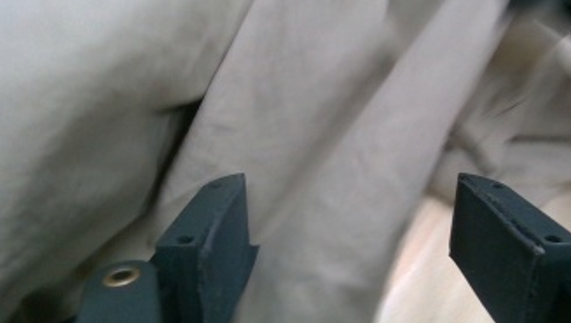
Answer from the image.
Compared with the surface at [144, 178], is the surface at [524, 229] farther from the camera? Yes or no?
Answer:
no
What depth would a depth sensor at the camera report for the surface at [470, 217]?
Answer:
8.9 cm
In this photo, does the surface at [388, 322] lie less than 8 cm from the point the shot was taken from? Yes or no?
Answer:
no
What's the camera depth reading for the surface at [446, 227]?
Answer:
16.7 cm
What's the depth to the surface at [124, 254]?
Answer:
10.5 cm
